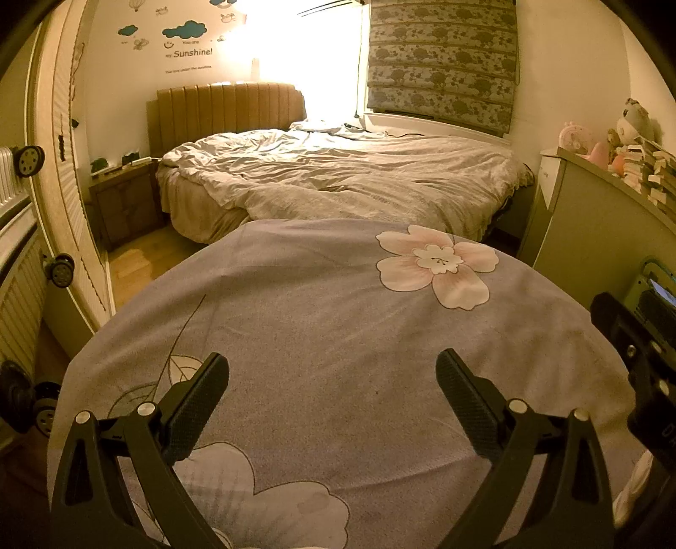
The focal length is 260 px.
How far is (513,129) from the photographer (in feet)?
3.974

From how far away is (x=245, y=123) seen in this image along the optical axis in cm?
196.5

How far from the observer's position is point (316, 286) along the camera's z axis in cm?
25.0

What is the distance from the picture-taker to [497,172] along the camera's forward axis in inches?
43.04

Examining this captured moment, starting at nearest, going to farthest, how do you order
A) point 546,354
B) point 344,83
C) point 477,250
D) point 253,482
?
point 253,482 < point 546,354 < point 477,250 < point 344,83

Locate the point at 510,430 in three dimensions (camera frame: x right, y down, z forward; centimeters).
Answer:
(5.3, 4.4, 5.5)

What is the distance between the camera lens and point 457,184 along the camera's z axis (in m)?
0.909

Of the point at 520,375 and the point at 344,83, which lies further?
the point at 344,83

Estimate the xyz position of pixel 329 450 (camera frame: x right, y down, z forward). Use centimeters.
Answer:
(-0.2, 9.8, 12.9)

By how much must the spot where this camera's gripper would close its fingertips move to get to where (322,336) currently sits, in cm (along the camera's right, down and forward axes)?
(-0.8, 0.8, 7.0)

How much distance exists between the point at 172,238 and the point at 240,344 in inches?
63.74

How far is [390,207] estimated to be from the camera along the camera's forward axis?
59.1 centimetres

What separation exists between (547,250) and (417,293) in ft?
2.046

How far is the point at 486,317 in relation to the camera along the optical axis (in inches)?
8.37

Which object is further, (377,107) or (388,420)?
(377,107)

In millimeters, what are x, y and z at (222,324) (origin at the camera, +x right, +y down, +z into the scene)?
(-92, 36, 203)

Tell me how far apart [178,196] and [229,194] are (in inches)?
25.31

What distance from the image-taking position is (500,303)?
8.88 inches

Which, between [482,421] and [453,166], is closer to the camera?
[482,421]

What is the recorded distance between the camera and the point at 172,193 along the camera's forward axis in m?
1.257

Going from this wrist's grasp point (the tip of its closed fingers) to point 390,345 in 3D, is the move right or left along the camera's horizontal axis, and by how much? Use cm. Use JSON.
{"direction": "right", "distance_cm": 4.5}

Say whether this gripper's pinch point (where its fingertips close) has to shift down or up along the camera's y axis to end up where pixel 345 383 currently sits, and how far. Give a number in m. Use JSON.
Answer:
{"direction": "down", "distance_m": 0.034}

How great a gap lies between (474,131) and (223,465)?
6.680 ft

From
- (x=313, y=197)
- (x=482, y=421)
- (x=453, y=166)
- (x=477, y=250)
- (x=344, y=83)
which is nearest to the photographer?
(x=482, y=421)

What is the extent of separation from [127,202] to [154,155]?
511mm

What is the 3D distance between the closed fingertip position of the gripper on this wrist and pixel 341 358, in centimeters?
5.8

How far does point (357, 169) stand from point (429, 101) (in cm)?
119.3
